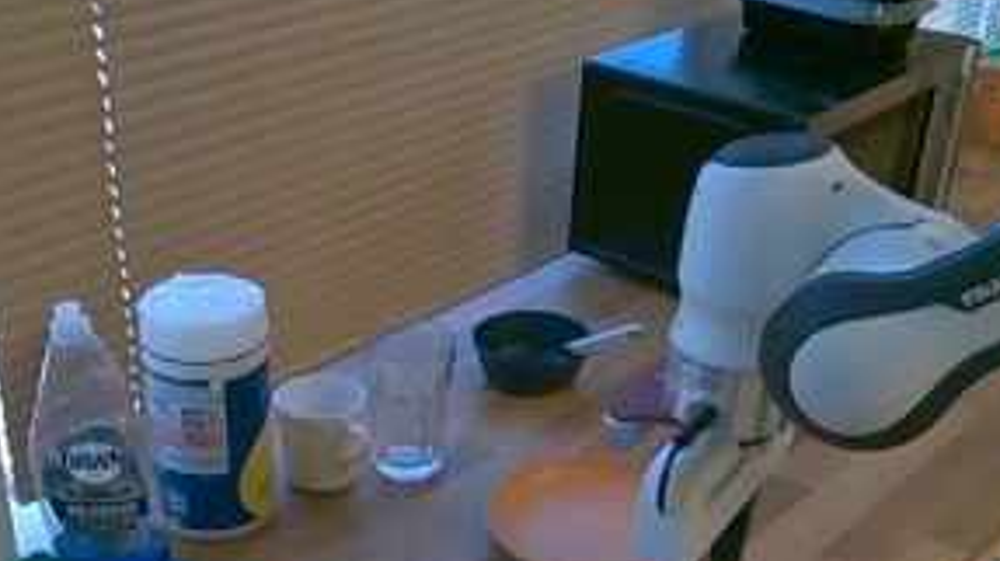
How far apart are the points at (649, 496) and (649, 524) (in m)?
0.02
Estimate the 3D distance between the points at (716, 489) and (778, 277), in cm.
14.7
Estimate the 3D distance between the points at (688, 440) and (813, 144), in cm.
18.6
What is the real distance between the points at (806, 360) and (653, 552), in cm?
18.4
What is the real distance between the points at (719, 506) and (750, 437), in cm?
5.4
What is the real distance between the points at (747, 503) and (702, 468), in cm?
14.9
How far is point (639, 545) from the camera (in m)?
0.88
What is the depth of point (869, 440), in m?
0.74
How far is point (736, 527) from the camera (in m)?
0.99
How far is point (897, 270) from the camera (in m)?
0.73
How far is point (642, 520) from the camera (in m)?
0.87
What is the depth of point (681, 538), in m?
0.86
